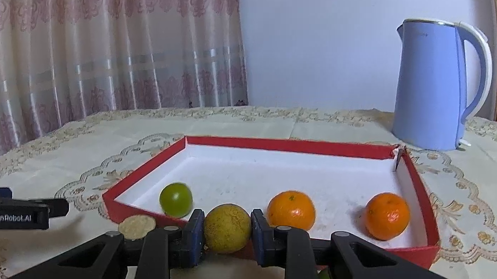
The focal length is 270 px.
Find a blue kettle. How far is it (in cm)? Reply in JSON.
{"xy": [435, 86], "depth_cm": 33.3}
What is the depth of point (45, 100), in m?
0.78
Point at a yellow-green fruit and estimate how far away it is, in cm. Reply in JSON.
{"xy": [227, 228], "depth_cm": 12.1}
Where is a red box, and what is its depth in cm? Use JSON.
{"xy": [286, 144], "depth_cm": 35.2}
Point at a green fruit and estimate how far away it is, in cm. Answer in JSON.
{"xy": [175, 199], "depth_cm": 25.1}
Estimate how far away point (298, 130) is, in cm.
48.8
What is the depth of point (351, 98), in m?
1.03
